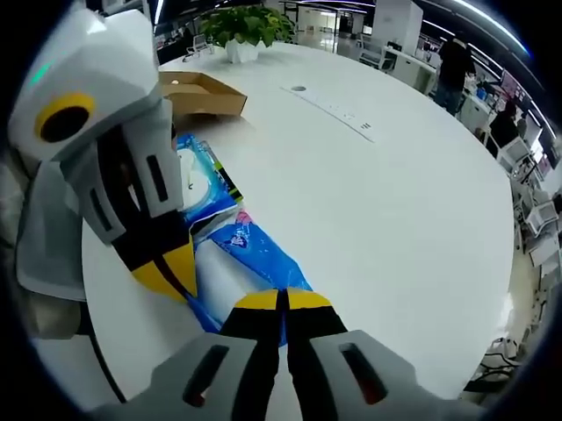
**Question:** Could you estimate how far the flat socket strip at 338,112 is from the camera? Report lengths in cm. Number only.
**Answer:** 34.0

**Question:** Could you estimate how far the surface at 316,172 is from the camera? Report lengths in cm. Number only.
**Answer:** 24.8

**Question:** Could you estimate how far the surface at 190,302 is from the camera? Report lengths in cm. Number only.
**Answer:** 11.7

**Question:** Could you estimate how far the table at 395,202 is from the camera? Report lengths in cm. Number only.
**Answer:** 22.1

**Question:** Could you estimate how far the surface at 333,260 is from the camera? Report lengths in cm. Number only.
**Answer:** 18.4

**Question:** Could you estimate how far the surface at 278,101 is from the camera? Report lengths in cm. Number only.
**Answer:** 36.6

